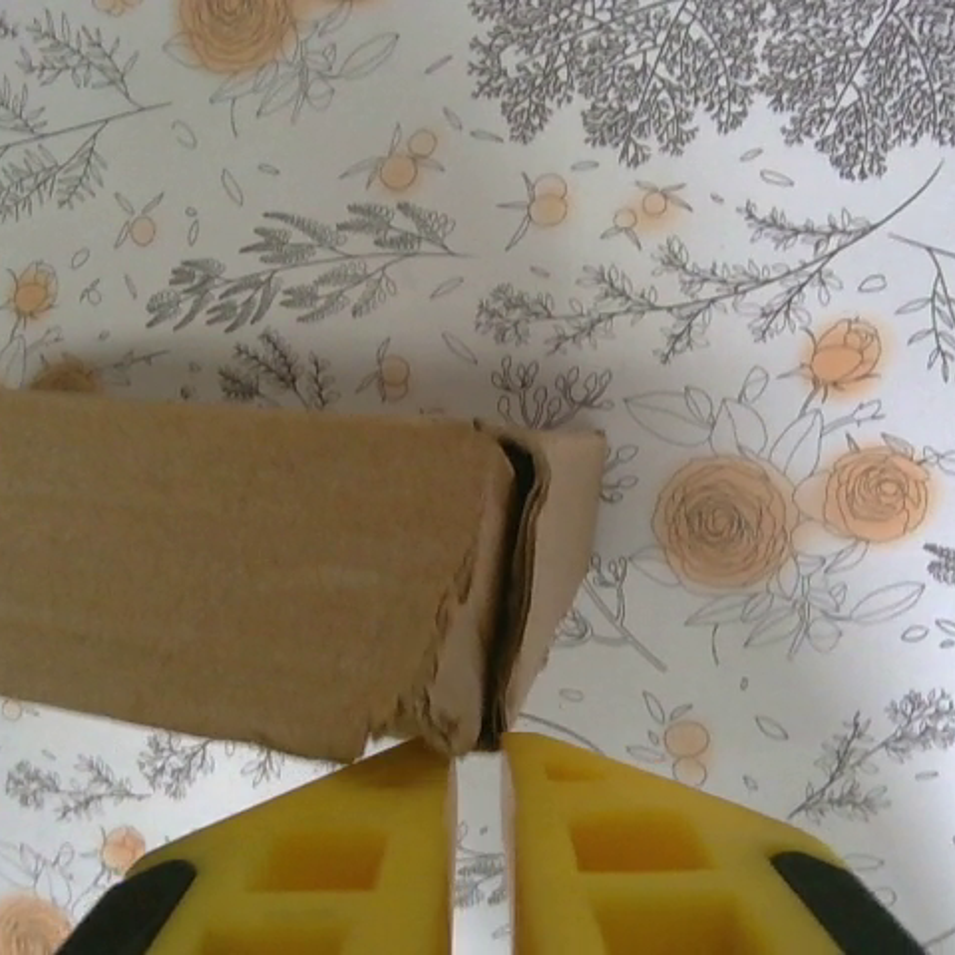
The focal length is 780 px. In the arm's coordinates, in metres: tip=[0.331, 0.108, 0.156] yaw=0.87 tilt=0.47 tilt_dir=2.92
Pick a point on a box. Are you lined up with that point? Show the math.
Box: at (166, 560)
Spot straight below the gripper: (583, 583)
Offset right in the image ~ -0.038 m
Offset up in the image ~ 0.025 m
Image right, in the arm's axes = (cos(yaw), sin(yaw)) = (cos(0.87), sin(0.87)) = (0.645, 0.764)
Image up, in the arm's axes = (-sin(yaw), cos(yaw)) = (-0.764, 0.645)
Move = offset right * image right + offset up * image up = -0.038 * (0.645, 0.764) + 0.025 * (-0.764, 0.645) = (-0.044, -0.013) m
Target = tip + move = (0.331, 0.108) + (-0.044, -0.013) = (0.287, 0.095) m
Length of the move = sqrt((-0.044)**2 + (-0.013)**2) = 0.046 m
Lined up (within 0.02 m)? 0.046 >= 0.02, so no
